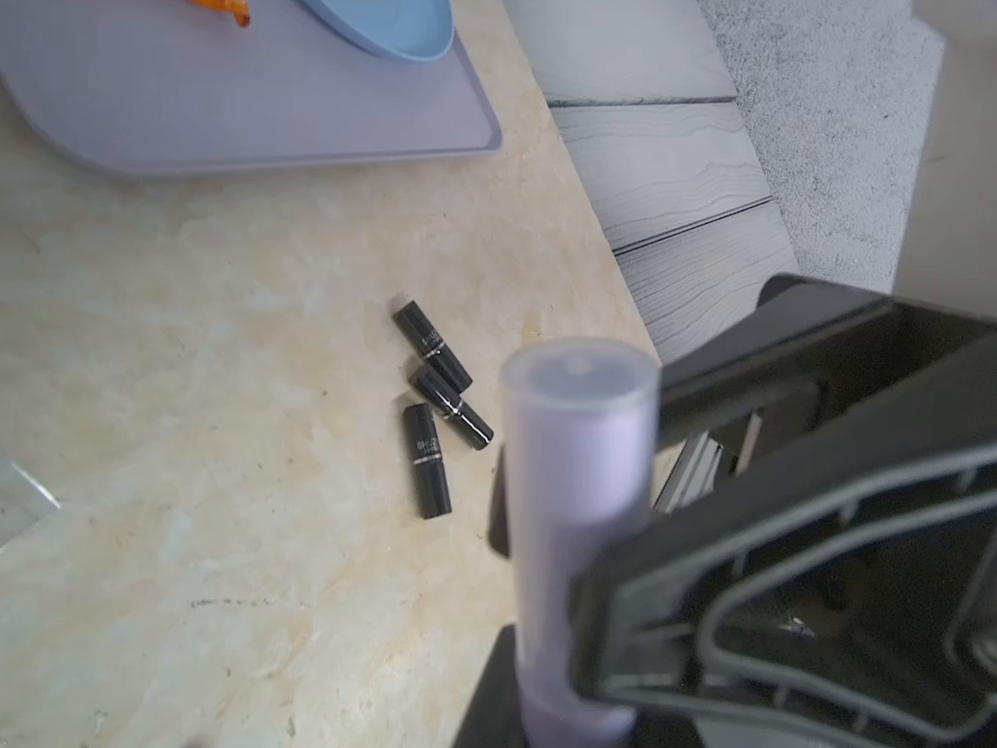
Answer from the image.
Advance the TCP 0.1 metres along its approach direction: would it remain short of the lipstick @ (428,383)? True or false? True
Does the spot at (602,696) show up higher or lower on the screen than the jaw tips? Lower
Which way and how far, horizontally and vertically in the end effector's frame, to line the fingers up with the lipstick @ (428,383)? Left by 0.097 metres, down by 0.081 metres
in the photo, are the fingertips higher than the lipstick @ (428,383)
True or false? False
